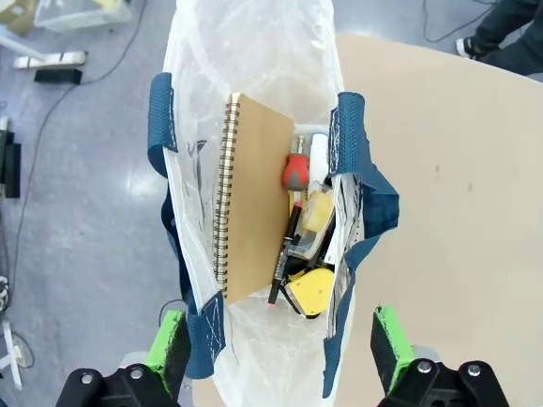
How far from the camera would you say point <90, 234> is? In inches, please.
52.9 inches.
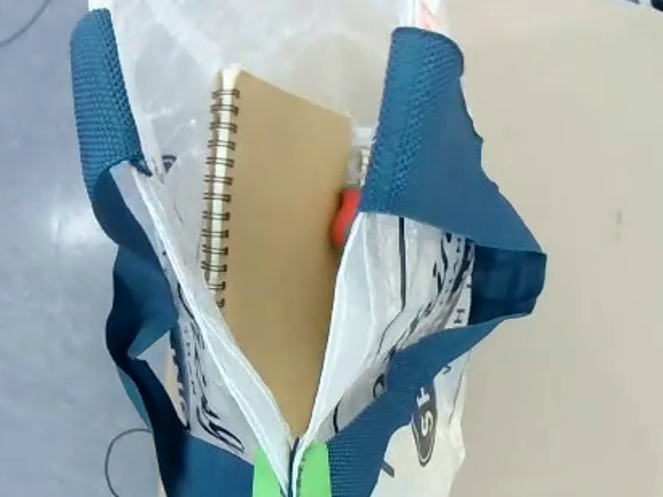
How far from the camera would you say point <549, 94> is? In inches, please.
15.6 inches.
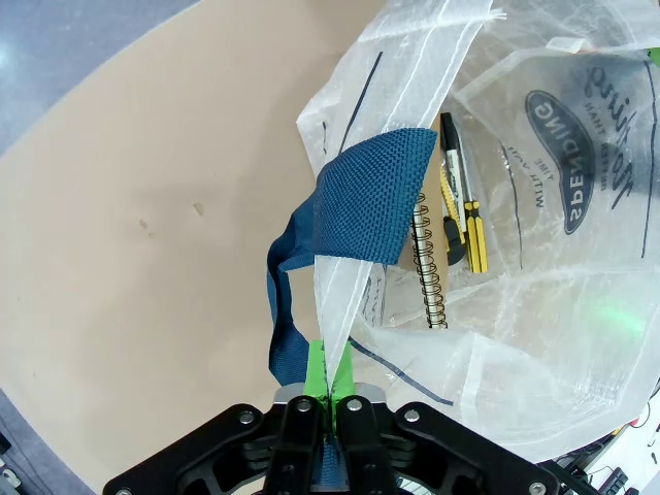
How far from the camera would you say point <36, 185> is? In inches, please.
12.3 inches.
